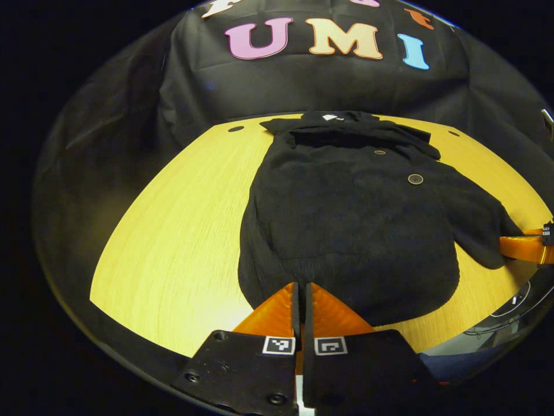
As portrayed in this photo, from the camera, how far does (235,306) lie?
125mm

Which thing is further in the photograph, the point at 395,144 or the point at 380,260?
the point at 395,144

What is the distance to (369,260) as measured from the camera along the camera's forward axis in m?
0.124

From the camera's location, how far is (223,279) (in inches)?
5.76

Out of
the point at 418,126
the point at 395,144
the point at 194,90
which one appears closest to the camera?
the point at 395,144

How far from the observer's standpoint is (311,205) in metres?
0.182

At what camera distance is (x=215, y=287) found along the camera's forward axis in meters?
0.140

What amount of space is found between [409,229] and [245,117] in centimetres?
83.7

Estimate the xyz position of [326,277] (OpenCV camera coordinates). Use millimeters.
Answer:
(36, 60, 126)

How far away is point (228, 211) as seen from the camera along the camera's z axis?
0.212 metres

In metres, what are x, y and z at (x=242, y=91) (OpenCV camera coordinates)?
(-0.180, -0.583, 0.647)

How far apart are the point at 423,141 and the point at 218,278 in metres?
0.408

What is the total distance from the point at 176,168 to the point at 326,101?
682mm

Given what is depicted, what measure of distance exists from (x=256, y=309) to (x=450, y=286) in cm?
15.5

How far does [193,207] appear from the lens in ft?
0.754

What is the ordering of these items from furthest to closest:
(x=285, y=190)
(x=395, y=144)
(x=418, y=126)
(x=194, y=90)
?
1. (x=194, y=90)
2. (x=418, y=126)
3. (x=395, y=144)
4. (x=285, y=190)

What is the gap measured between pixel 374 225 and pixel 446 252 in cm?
7.9

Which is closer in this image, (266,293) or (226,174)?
(266,293)

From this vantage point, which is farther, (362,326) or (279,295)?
(279,295)

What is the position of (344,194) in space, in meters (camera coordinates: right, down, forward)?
(0.072, -0.017, 0.186)

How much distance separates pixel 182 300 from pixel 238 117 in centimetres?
84.5

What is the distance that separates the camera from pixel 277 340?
6.3 centimetres

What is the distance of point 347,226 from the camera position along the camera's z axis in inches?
6.08
